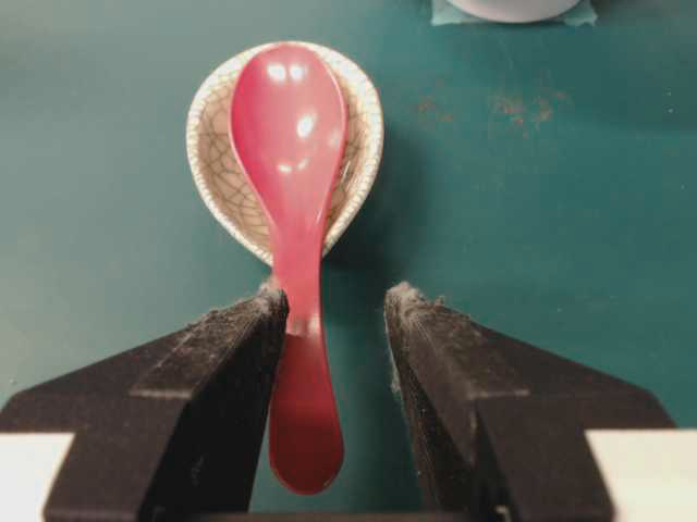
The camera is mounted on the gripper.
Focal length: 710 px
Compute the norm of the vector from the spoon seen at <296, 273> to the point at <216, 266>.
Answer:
approximately 5.2 centimeters
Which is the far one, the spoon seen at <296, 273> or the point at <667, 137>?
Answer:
the point at <667, 137>
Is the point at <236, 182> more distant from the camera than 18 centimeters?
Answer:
yep
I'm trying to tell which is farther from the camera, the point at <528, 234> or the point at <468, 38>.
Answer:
the point at <468, 38>
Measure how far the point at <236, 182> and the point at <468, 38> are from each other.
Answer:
approximately 12.1 centimeters
